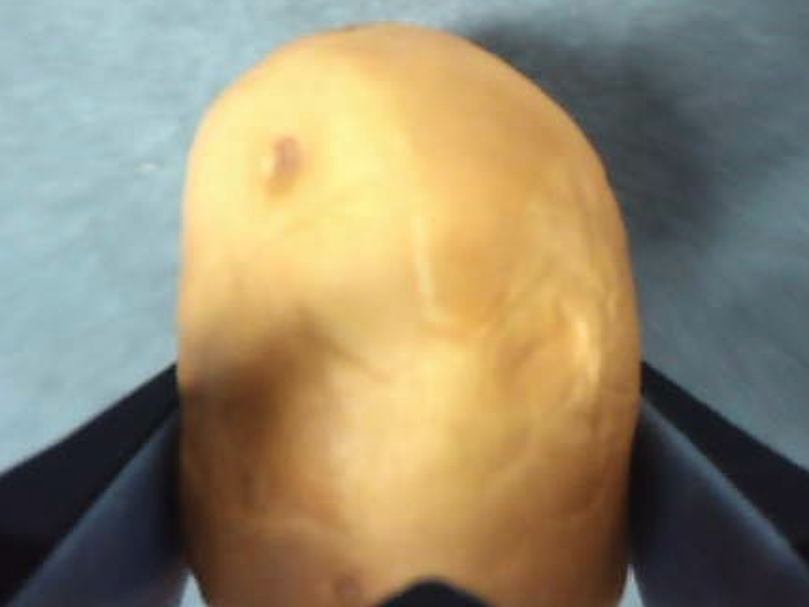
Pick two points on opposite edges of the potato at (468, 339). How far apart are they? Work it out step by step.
Actual span ≈ 5.2 cm
Opposite edges: (180, 339), (638, 339)
Span in the image = 638 - 180 = 458 px
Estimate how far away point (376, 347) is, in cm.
8.1
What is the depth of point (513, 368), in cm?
8.3
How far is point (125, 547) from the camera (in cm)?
9.4
